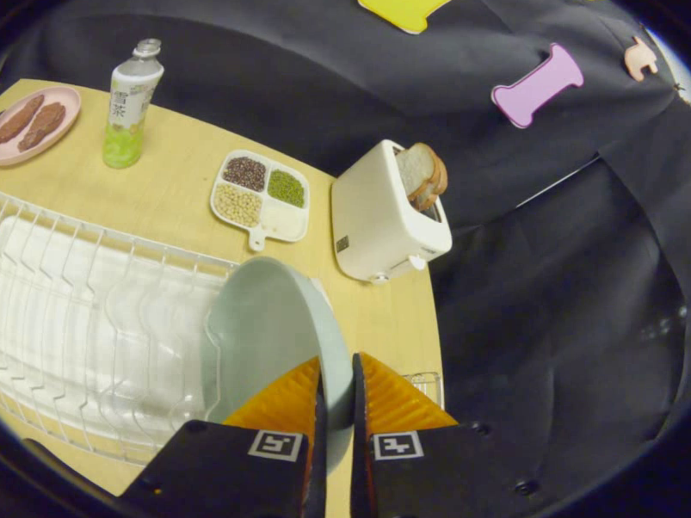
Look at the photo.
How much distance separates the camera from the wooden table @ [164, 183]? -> ~34.2 centimetres
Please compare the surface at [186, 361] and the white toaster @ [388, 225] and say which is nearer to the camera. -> the surface at [186, 361]
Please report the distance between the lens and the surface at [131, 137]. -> ~25.4 centimetres
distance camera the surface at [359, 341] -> ~44.7 centimetres
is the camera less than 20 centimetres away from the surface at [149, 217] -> nope
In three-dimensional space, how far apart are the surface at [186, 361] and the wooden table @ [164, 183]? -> ~29.5 centimetres
